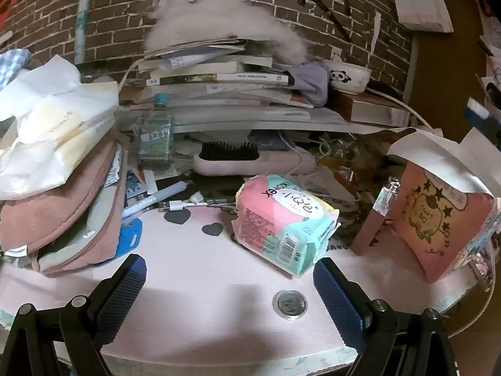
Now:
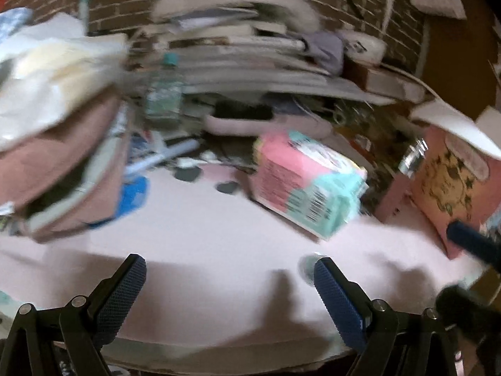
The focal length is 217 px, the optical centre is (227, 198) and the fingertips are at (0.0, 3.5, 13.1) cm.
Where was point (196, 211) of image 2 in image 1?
[184, 252]
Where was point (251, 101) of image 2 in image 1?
[237, 141]
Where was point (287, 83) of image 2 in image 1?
[272, 120]
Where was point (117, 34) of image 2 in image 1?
[111, 81]
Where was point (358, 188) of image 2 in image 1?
[327, 231]
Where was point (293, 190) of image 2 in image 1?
[267, 236]
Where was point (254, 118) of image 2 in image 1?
[239, 159]
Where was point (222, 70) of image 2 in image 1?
[210, 109]
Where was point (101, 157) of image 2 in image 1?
[102, 206]
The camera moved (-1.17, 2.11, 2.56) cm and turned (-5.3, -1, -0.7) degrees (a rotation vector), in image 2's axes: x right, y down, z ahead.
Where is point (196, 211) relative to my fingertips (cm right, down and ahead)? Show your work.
In image 1: (184, 252)
Lens distortion: too large to triangulate
Depth ≈ 17.4 cm
Right of the camera = (x - centre x) · depth / focal length = (196 - 227) · 17.4 / 217 = -2.5 cm
Down from the camera = (y - centre y) · depth / focal length = (211 - 198) · 17.4 / 217 = 1.0 cm
From the fingertips = (right, down, depth) - fingertips = (-2.5, 1.0, 17.4) - (0.0, 3.5, 13.1) = (-2.5, -2.5, 4.3) cm
Between the fingers? no
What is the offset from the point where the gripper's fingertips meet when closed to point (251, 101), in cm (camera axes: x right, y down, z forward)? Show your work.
In image 1: (237, 141)
Lens distortion: too large to triangulate
Depth ≈ 25.9 cm
Right of the camera ≈ 3.2 cm
Down from the camera ≈ -12.4 cm
From the fingertips = (right, down, depth) - fingertips = (3.2, -12.4, 25.9) - (0.0, 3.5, 13.1) = (3.2, -15.9, 12.8) cm
Between the fingers? no
